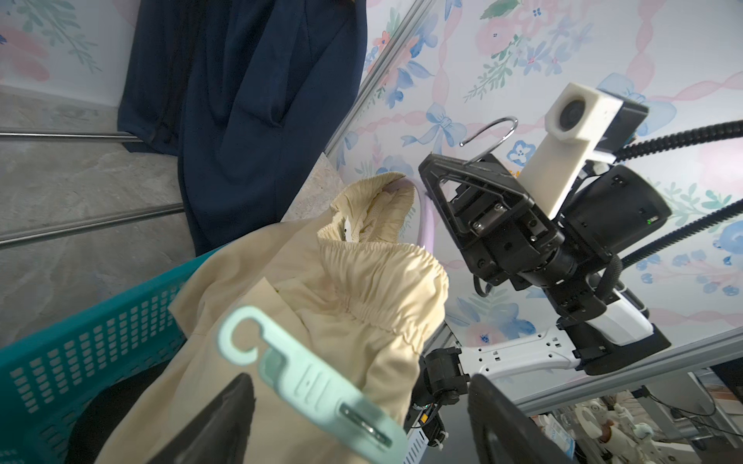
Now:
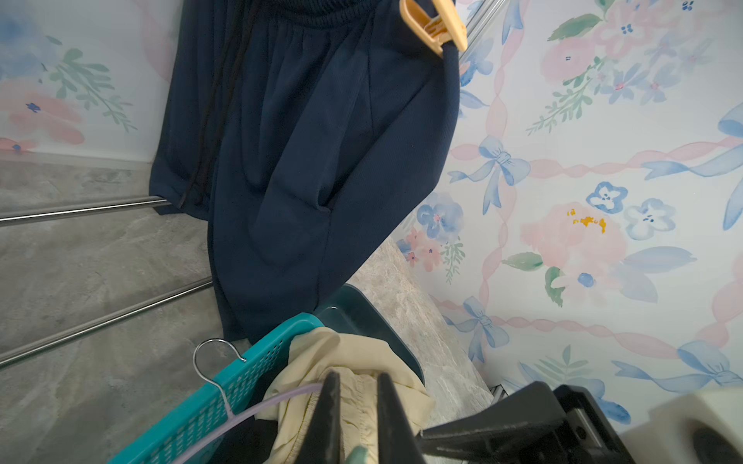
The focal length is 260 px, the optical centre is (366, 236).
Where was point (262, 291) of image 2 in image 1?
[229, 205]
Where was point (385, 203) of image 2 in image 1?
[321, 116]
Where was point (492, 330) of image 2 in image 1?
hidden
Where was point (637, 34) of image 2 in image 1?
[544, 17]
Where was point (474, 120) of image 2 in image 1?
[423, 89]
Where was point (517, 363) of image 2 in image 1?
[456, 300]
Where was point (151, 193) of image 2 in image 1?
[120, 130]
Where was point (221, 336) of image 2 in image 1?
[193, 254]
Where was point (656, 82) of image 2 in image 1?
[556, 57]
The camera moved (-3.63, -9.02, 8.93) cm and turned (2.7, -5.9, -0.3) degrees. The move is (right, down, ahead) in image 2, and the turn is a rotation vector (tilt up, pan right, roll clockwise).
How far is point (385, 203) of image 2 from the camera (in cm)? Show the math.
Same point in image 1: (321, 116)
Lens distortion: small, but non-square pixels can throw off triangulation
Estimated depth ≈ 22.1 cm
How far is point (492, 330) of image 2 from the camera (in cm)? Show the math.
Same point in image 1: hidden, so can't triangulate
Estimated depth ≈ 71.8 cm
